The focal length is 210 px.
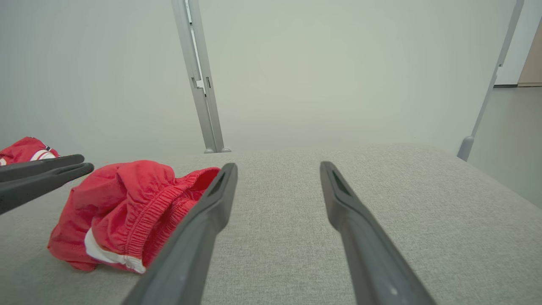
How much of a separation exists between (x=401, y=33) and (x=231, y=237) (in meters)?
0.743

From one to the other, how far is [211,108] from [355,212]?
2.388 feet

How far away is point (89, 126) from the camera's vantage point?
77.7 cm

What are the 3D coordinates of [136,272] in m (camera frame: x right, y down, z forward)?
(-0.143, 0.127, 0.218)

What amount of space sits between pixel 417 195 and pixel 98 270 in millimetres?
425

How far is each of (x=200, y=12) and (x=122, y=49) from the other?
286 millimetres

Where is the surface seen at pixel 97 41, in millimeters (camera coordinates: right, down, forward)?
(-559, -361, 647)

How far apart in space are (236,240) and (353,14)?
2.249 ft

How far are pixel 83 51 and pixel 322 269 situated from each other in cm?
92.4

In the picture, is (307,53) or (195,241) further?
(307,53)

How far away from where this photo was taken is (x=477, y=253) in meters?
0.220

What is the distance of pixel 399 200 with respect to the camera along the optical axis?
30.0 centimetres

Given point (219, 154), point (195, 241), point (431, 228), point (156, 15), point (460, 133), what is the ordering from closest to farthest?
point (195, 241) < point (431, 228) < point (219, 154) < point (156, 15) < point (460, 133)

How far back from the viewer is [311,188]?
33.1 cm

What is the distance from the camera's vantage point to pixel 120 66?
0.681 metres

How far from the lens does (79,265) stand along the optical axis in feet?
0.718

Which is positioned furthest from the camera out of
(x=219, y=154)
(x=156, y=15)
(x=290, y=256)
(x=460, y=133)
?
(x=460, y=133)

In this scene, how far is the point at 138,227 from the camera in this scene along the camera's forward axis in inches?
8.10

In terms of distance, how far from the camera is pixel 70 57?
26.27 inches

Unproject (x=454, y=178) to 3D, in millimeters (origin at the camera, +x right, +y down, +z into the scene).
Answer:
(310, 43, 345)

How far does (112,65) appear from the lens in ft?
2.227

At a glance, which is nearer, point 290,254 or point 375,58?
point 290,254

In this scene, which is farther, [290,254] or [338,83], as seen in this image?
[338,83]
